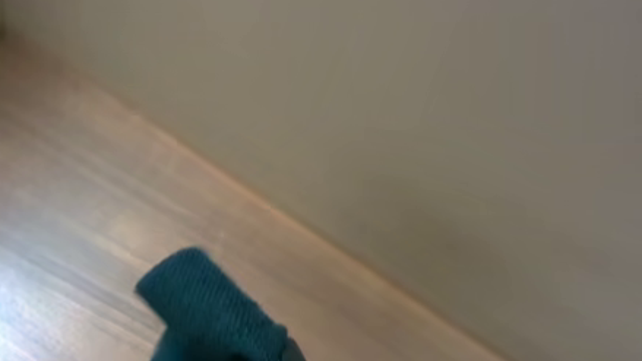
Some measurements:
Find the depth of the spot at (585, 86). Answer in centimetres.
Roughly 40.5 centimetres
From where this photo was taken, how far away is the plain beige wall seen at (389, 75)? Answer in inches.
Roughly 18.5 inches
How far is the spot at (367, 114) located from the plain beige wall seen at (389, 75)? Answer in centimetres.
Roughly 5.6 centimetres
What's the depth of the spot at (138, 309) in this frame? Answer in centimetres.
Roughly 53.4 centimetres
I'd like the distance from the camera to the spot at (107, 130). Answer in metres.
Roughly 0.644 metres
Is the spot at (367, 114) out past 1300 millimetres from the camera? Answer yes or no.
No
